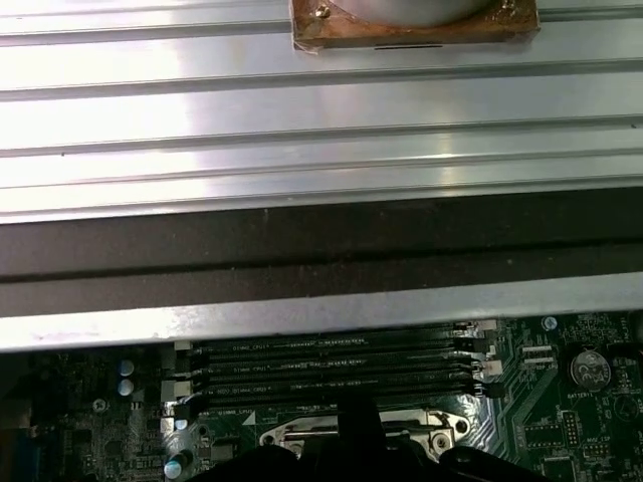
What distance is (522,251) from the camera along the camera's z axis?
0.058 metres

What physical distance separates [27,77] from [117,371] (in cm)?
20.3

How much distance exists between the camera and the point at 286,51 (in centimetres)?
25.9

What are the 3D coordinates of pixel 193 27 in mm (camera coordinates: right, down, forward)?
(-86, -146, 263)

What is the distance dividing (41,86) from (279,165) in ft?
0.538

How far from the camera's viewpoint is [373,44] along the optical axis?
0.844 ft

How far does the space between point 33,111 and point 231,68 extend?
13.0 cm

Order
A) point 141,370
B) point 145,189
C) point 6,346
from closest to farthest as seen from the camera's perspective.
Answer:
point 6,346 → point 141,370 → point 145,189

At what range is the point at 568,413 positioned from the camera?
197 mm

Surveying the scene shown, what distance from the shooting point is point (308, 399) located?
0.195 metres

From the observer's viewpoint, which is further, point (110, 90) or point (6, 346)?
point (110, 90)

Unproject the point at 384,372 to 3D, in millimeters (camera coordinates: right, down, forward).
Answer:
(31, 63, 197)

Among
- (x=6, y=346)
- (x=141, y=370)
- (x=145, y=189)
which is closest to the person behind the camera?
(x=6, y=346)

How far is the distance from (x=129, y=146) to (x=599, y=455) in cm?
31.2

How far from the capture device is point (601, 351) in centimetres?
20.2

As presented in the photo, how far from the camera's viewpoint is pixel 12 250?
0.183 feet

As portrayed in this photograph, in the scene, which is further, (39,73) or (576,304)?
(39,73)

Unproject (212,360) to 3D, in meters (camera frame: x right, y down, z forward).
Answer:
(-0.054, 0.057, 0.195)

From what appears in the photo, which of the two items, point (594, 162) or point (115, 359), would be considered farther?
point (594, 162)

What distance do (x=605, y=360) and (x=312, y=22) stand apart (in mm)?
254

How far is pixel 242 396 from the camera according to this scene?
195 millimetres

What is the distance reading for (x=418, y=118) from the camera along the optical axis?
0.252m
